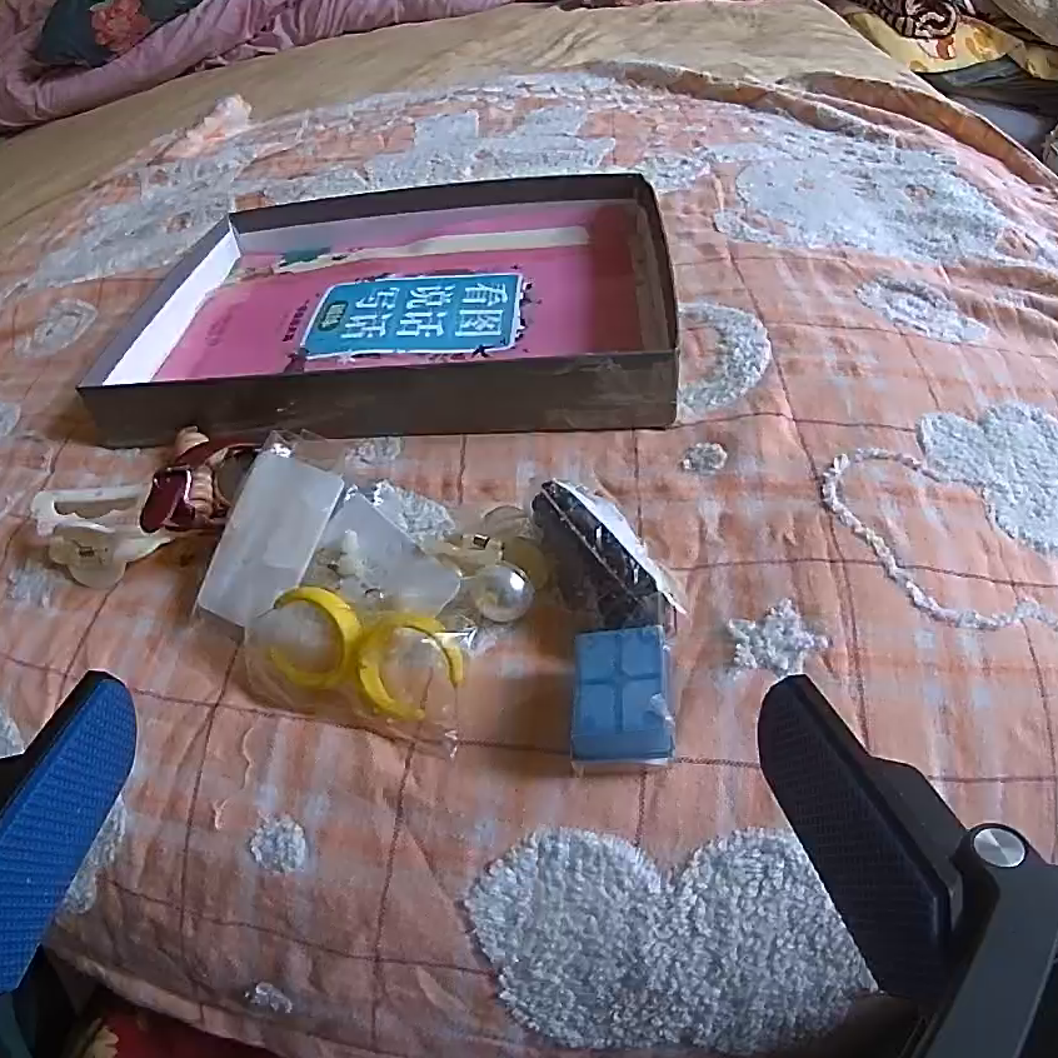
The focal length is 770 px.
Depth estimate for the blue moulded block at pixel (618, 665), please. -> About 0.231 m from the camera.
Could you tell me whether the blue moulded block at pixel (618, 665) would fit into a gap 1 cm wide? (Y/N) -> N
